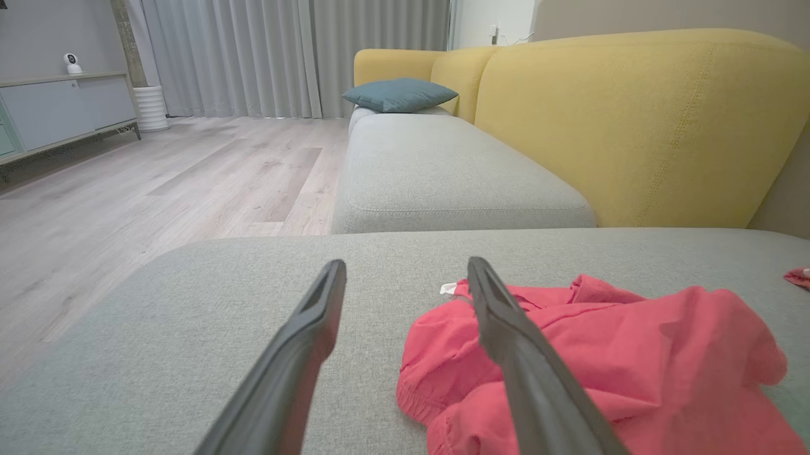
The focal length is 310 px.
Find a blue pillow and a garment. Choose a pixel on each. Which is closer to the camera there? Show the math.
Blue pillow: at (399, 93), depth ≈ 159.5 cm
Garment: at (633, 353), depth ≈ 15.1 cm
Compare the depths: 15.1 < 159.5
Closer: garment
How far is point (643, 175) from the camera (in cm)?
59.4
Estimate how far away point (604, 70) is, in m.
0.687
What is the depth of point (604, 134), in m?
0.680
